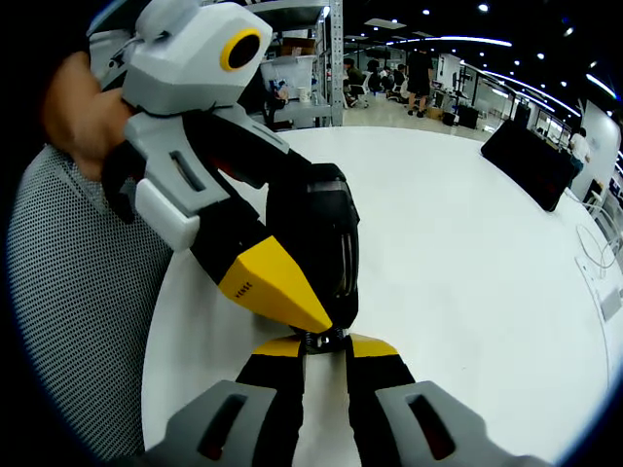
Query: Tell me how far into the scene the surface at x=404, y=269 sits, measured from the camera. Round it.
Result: 6 in.
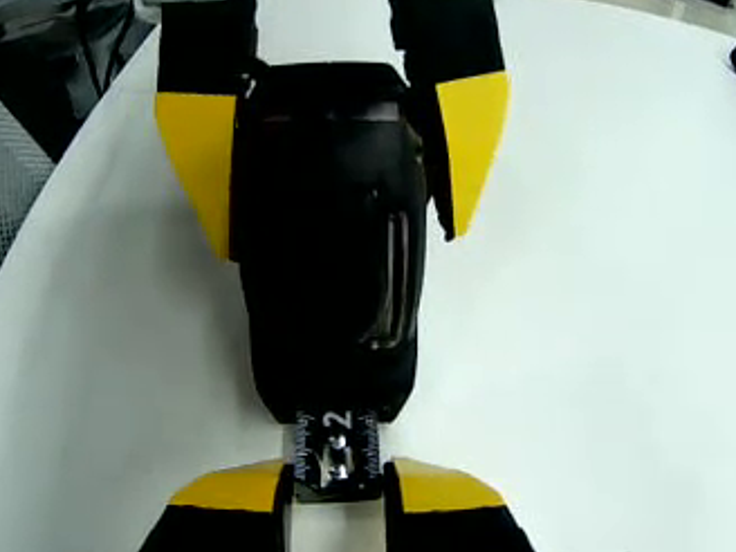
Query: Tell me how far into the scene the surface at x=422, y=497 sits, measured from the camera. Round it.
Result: 4 in.
